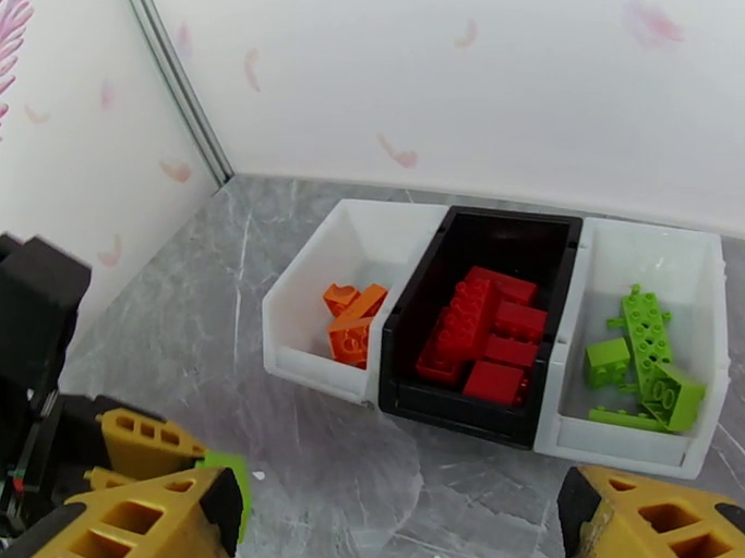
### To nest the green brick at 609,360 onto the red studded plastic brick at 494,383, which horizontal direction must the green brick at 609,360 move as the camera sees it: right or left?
left

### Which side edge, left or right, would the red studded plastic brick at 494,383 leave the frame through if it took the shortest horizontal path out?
right

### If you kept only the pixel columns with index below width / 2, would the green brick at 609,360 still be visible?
no

